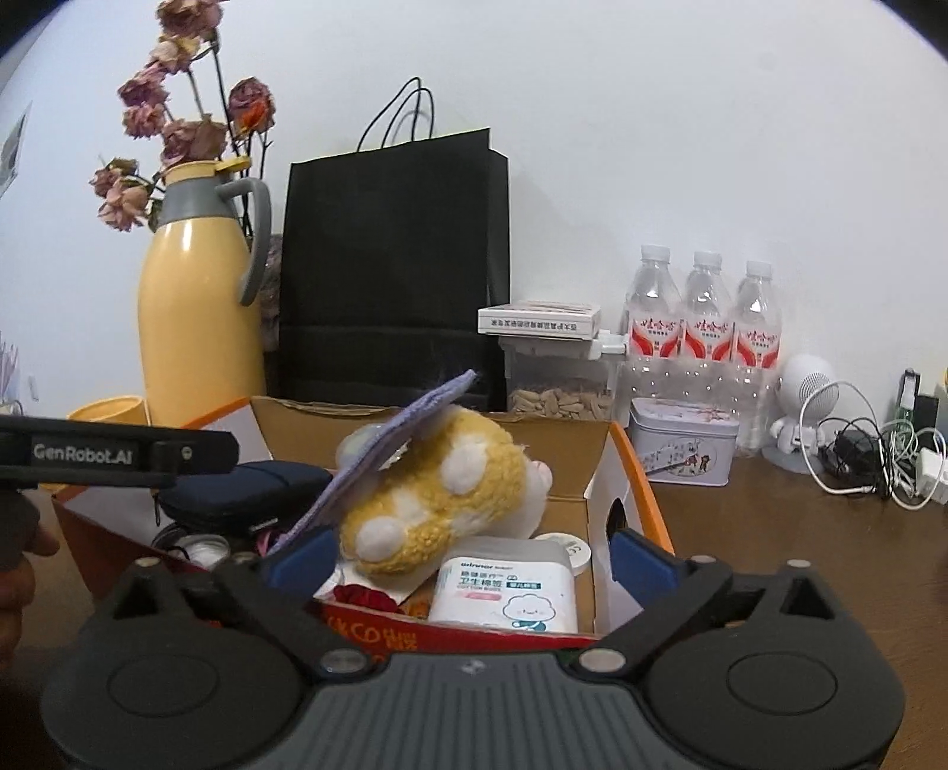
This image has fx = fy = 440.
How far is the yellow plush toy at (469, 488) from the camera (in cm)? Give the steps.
Actual size ≈ 8.5 cm
Edges: (390, 574), (512, 442)
Apparent size = √((512 - 390)² + (574 - 442)²) = 180 px
Distance from the camera = focal length · actual size / apparent size = 440 · 8.5 / 180 = 20.8 cm
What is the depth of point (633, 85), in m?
0.381
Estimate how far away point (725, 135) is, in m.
0.373
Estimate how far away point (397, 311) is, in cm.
42.8
